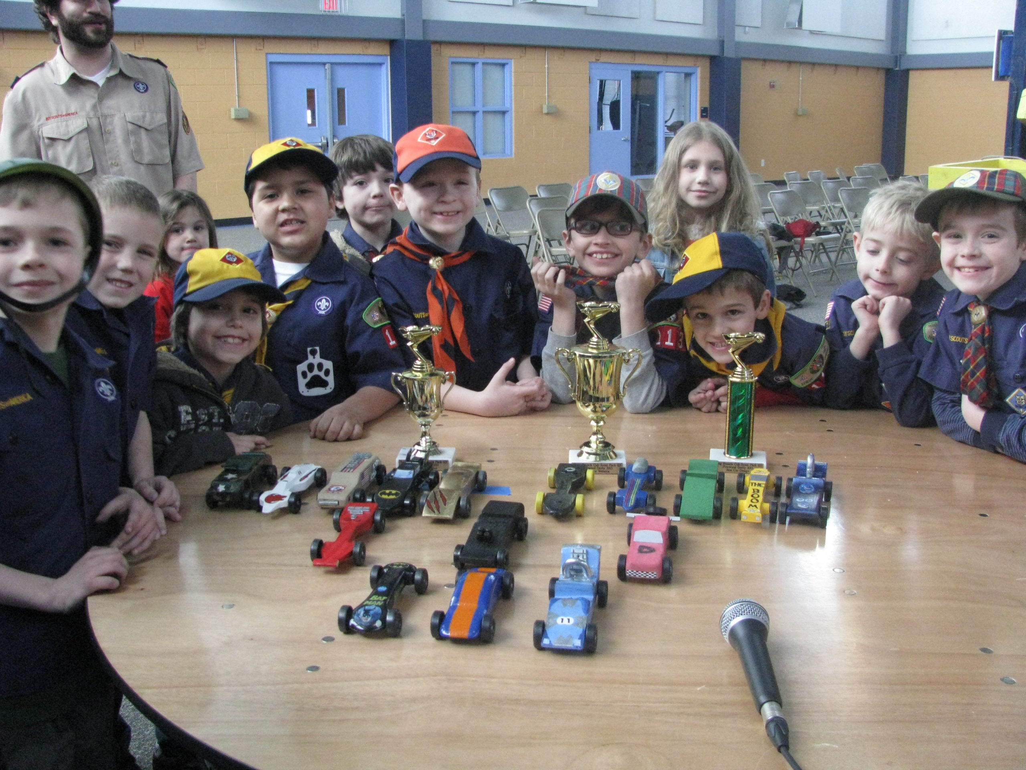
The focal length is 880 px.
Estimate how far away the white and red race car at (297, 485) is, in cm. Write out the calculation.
Endpoints: (314, 464), (266, 513)
Physical size: about 12.3 cm
Size in the image = sqrt((314 - 266)^2 + (513 - 464)^2) = 69 px
Depth = focal length * physical size / size in the image = 880 * 12.3 / 69 = 156.9 cm
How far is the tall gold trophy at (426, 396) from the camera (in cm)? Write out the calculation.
Endpoints: (425, 325), (425, 460)
Physical size: about 26.7 cm
Size in the image = 460 - 325 = 135 px
Depth = focal length * physical size / size in the image = 880 * 26.7 / 135 = 174.0 cm
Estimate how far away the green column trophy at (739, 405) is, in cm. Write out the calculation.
Endpoints: (745, 333), (739, 462)
Physical size: about 24.5 cm
Size in the image = sqrt((745 - 739)^2 + (462 - 333)^2) = 129 px
Depth = focal length * physical size / size in the image = 880 * 24.5 / 129 = 167.1 cm
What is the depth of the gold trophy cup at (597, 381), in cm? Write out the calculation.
Endpoints: (579, 302), (615, 458)
Physical size: about 31.1 cm
Size in the image = sqrt((615 - 579)^2 + (458 - 302)^2) = 160 px
Depth = focal length * physical size / size in the image = 880 * 31.1 / 160 = 171.1 cm
